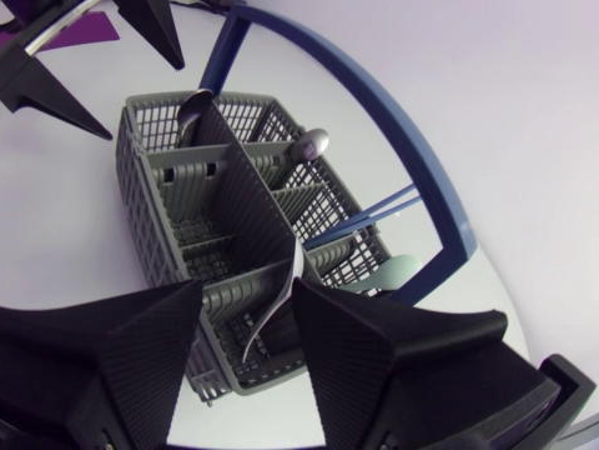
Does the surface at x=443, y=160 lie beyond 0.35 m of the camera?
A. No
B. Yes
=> B
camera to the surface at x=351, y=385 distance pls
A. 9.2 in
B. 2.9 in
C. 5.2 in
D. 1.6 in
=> B
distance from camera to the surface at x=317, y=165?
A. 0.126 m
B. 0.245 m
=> B
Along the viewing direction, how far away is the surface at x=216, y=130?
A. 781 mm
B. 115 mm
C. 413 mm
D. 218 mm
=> D
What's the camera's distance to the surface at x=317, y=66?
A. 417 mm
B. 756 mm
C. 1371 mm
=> B
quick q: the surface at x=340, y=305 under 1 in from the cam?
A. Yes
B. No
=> B
